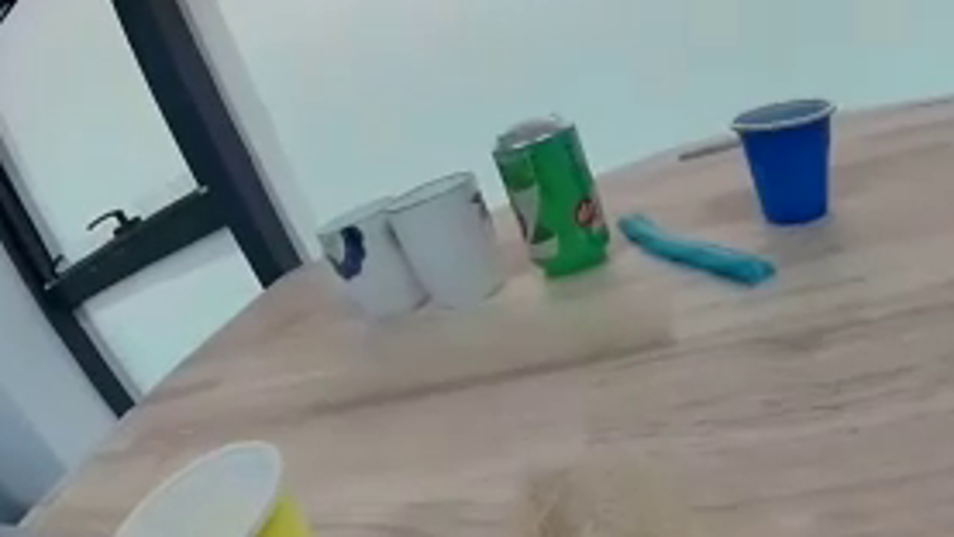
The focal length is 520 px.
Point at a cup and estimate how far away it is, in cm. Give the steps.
Position in the image: (442, 222)
Opposite edges: (411, 261), (489, 226)
Size in pixels = √((489 − 411)² + (261 − 226)²) = 85 px
Real size ≈ 6.7 cm
Depth = focal length × real size ÷ size in pixels = 520 × 6.7 ÷ 85 = 41.0 cm
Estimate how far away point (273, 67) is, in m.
0.94
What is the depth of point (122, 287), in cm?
123.2
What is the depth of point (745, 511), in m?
0.17
